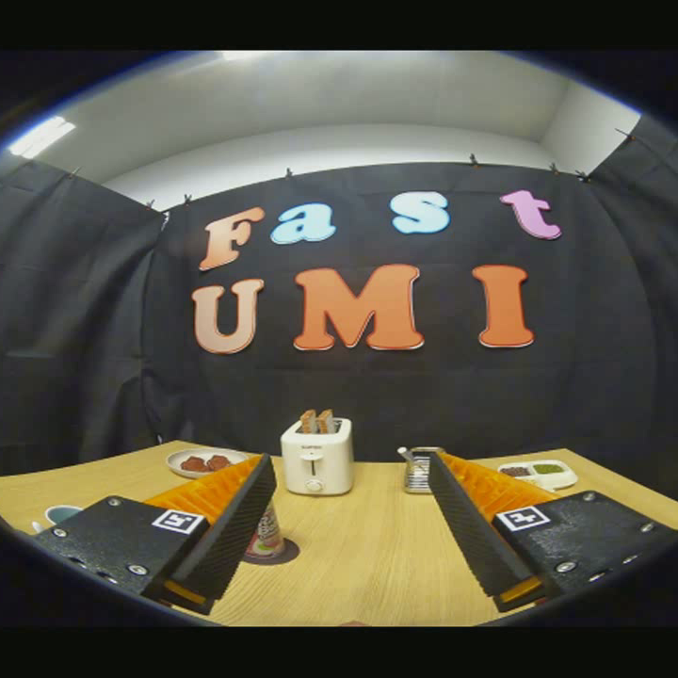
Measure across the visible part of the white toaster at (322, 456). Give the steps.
Actual size ≈ 13.7 cm
Endpoints: (283, 458), (353, 456)
Size in the image = √((353 − 283)² + (458 − 456)²) = 70 px
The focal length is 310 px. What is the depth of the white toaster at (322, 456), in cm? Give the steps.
Distance = focal length × actual size / size in the image = 310 × 13.7 / 70 = 60.7 cm
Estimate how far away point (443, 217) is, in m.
0.855
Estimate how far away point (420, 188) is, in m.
0.878
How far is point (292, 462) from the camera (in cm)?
55.9
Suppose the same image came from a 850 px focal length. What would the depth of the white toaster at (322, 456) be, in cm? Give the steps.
Distance = focal length × actual size / size in the image = 850 × 13.7 / 70 = 166.4 cm
